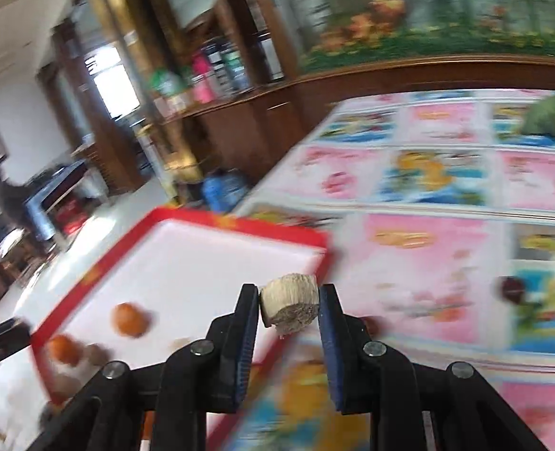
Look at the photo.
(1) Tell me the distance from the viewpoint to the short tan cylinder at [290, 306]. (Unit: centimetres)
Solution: 11 centimetres
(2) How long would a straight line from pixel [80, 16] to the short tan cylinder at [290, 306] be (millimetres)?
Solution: 3906 millimetres
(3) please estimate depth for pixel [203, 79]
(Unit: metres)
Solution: 1.61 metres
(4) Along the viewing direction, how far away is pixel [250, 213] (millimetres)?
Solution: 356 millimetres
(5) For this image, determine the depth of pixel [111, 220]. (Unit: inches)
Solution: 118 inches
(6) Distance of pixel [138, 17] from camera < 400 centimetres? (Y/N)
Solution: Y
